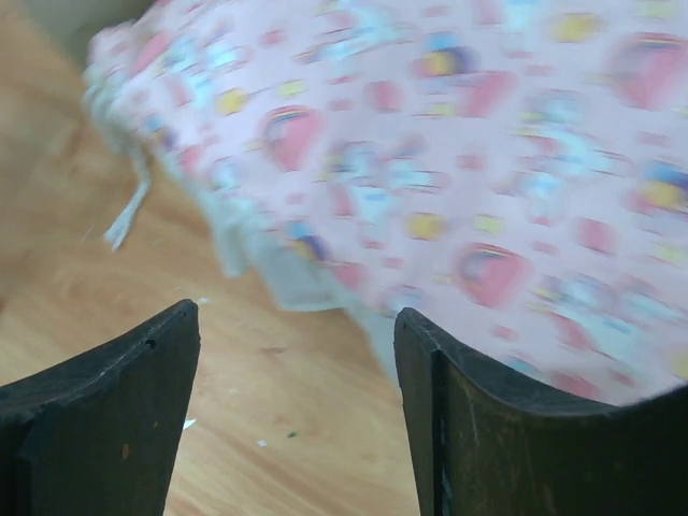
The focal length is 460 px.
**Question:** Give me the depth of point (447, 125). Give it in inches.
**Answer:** roughly 9.5 inches

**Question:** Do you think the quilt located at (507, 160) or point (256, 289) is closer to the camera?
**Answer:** the quilt located at (507, 160)

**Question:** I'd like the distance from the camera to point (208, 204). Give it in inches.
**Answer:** roughly 11.5 inches

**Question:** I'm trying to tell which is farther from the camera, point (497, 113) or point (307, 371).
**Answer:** point (307, 371)

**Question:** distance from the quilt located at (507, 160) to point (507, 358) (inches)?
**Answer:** roughly 3.9 inches

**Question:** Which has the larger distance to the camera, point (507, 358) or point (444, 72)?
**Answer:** point (444, 72)

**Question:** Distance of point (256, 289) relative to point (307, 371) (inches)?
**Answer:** roughly 3.2 inches

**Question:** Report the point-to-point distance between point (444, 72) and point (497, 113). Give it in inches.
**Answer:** roughly 1.4 inches

